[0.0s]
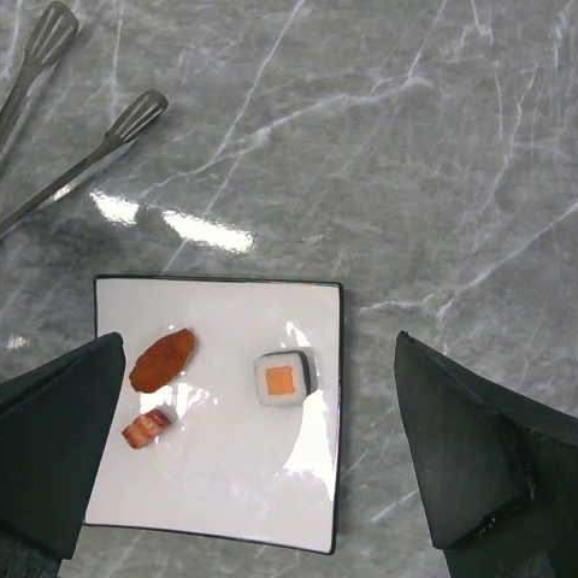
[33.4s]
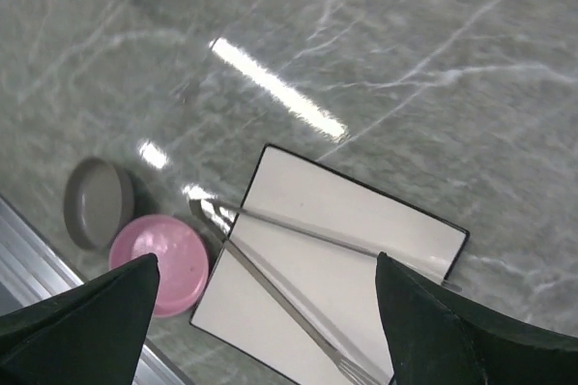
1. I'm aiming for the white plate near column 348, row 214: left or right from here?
right
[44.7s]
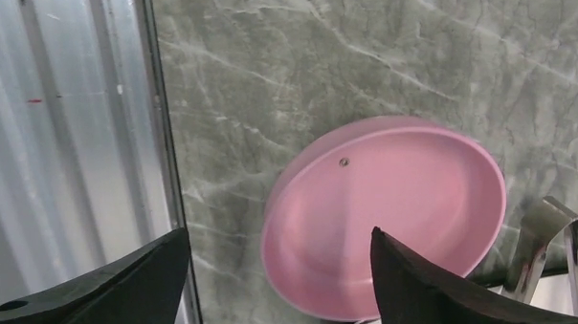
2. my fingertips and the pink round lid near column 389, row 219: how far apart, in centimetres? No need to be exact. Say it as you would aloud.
seven centimetres
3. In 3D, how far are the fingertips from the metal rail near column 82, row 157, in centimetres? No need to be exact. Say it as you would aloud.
eleven centimetres
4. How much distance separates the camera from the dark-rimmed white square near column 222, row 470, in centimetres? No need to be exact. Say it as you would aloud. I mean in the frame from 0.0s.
forty centimetres
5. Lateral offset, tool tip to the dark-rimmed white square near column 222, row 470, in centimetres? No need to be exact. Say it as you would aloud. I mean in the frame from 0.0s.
left four centimetres
